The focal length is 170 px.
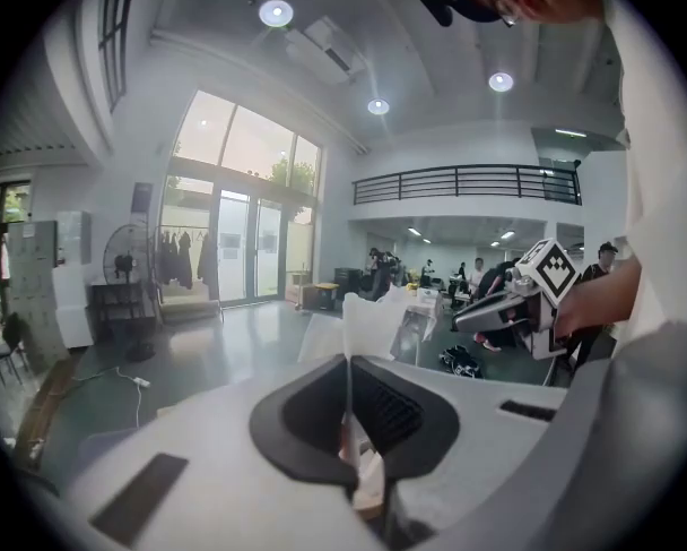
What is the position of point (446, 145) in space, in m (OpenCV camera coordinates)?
(2.826, -3.587, 3.560)

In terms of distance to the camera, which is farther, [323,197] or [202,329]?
[323,197]

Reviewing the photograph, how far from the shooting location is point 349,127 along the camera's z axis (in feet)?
14.164

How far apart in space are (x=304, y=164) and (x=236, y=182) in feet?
6.571

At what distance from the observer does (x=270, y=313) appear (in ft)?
10.269

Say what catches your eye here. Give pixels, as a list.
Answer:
- tissue [372, 319]

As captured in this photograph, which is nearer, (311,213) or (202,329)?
(202,329)

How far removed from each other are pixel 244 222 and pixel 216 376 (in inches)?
113.58

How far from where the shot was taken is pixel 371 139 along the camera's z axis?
487.9 centimetres

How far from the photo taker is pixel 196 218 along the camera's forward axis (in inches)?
93.69

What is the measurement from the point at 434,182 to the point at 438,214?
0.919 meters

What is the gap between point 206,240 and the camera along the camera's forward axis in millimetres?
2537

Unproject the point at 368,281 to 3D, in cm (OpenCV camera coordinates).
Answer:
(74.4, 16.6, 495.2)

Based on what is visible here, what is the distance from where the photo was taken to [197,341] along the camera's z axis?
1.777 meters

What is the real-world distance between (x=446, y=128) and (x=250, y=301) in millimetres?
6897

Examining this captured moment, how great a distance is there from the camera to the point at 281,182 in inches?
144.11

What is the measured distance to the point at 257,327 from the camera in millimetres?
2510

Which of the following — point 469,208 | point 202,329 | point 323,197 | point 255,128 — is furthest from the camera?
point 323,197
